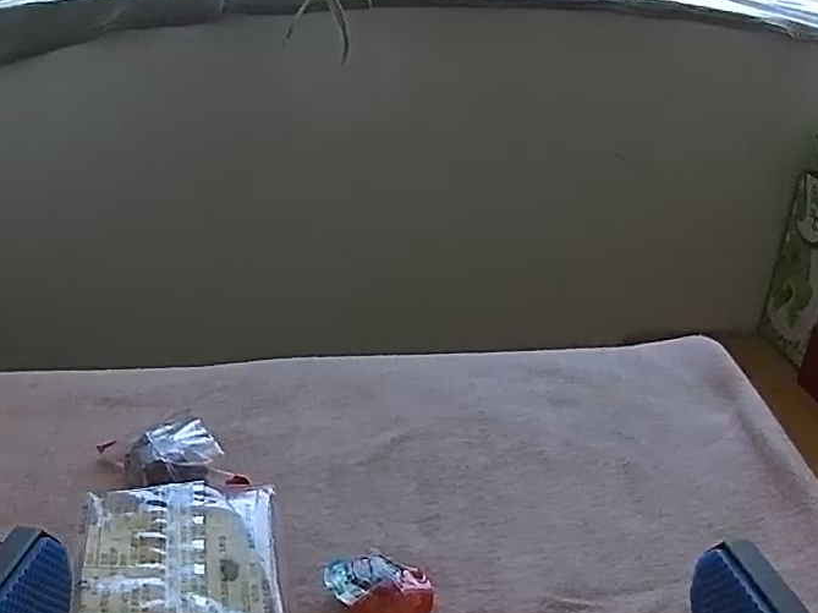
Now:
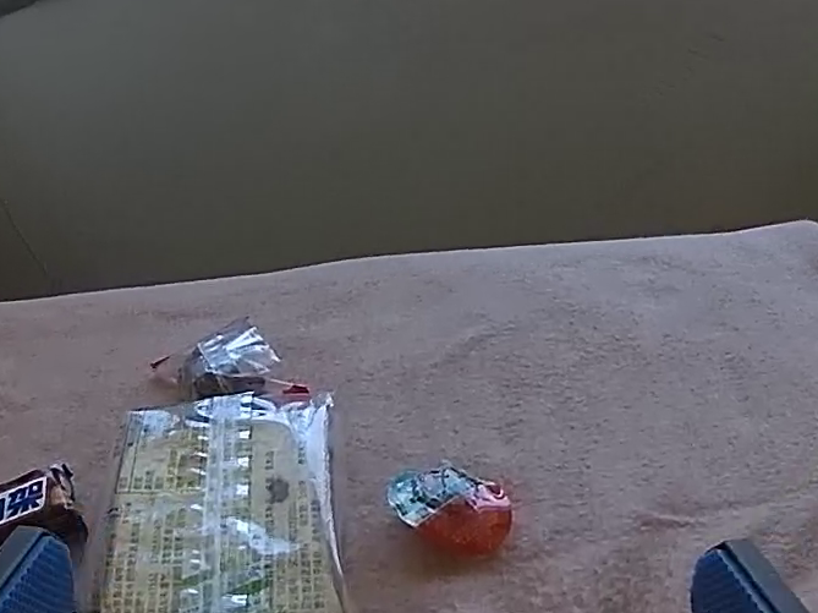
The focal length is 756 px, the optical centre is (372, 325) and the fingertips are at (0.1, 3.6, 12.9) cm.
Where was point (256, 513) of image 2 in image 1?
[212, 589]
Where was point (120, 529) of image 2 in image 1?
[89, 600]
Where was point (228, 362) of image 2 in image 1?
[176, 451]
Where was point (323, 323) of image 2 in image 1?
[256, 420]
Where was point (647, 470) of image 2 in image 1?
[549, 562]
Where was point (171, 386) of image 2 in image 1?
[118, 469]
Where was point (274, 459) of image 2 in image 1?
[226, 543]
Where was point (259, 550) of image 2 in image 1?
out of view
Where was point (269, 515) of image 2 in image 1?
[224, 592]
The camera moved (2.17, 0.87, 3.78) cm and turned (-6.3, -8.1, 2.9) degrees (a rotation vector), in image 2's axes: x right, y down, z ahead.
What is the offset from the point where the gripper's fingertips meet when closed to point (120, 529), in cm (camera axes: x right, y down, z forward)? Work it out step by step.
Same point in image 1: (89, 600)
Lens distortion: too large to triangulate
Depth by eye ≈ 24.4 cm
Right of the camera ≈ -8.7 cm
Down from the camera ≈ 7.0 cm
Offset = (right, down, depth) - fingertips = (-8.7, 7.0, 24.4) - (0.1, 3.6, 12.9) = (-8.8, 3.4, 11.5) cm
Would closing now pinch that exact spot? no
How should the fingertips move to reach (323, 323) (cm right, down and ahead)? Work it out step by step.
Same point in image 1: (256, 420)
Lens distortion: small
Without the rotation = (256, 420) rotated by (6.3, 8.1, -2.9) degrees = (367, 339)
Disparity in x = 367 - 323 = 44 px
Pixels from centre = 367 - 372 = -5 px
Depth = (focal length * move right - pixels from centre * move ahead) / disparity = (756 * 2.17 - (-5) * 3.78) / 44 = (1640.52 - (-18.9)) / 44 = 1659.42 / 44 = 37.7 cm
Right of the camera = (x - centre x) * depth / focal length = (323 - 372) * 37.7 / 756 = -2.4 cm
Down from the camera = (y - centre y) * depth / focal length = (323 - 325) * 37.7 / 756 = -0.1 cm
Offset = (right, down, depth) - fingertips = (-2.4, -0.1, 37.7) - (0.1, 3.6, 12.9) = (-2.5, -3.7, 24.8) cm
Would closing now pinch that exact spot? no
